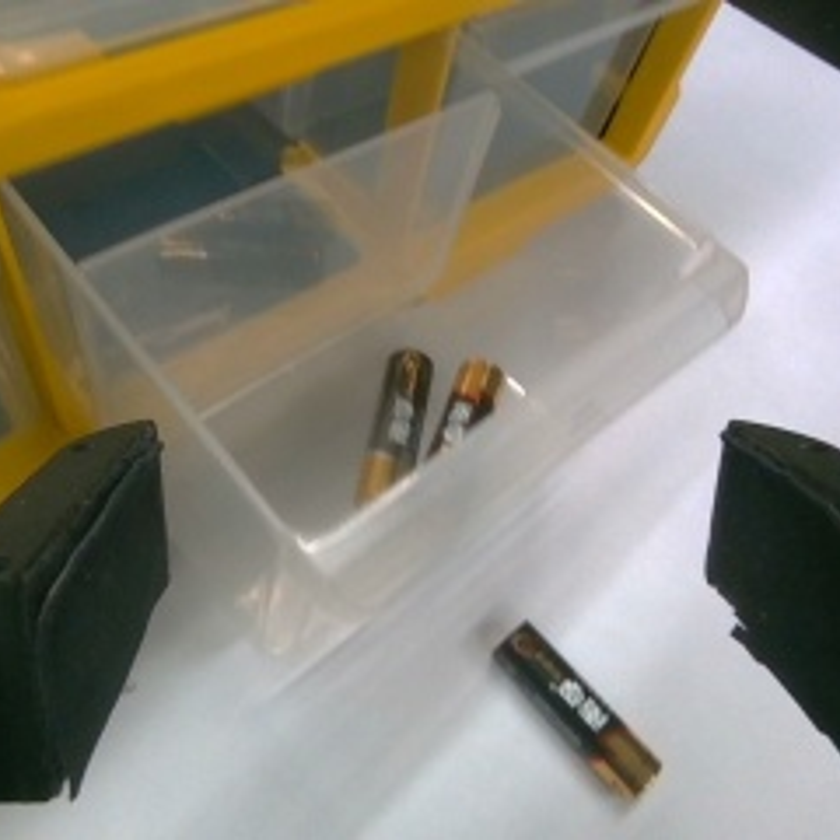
width of the dark battery at pixel (593, 729) = 14 millimeters
the dark battery at pixel (593, 729) camera depth = 193 millimeters
